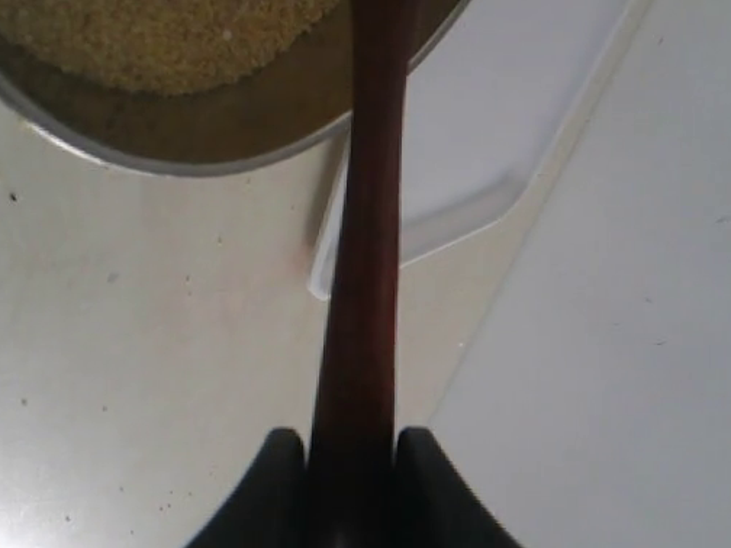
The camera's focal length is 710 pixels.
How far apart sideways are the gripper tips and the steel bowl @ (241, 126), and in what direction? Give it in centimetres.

left 2.4

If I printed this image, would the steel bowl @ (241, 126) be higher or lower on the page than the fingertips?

higher

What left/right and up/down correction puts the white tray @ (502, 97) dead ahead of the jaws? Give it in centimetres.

right 8.2, then up 3.6

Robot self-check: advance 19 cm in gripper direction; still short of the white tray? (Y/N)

Y

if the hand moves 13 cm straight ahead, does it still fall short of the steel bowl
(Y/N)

N

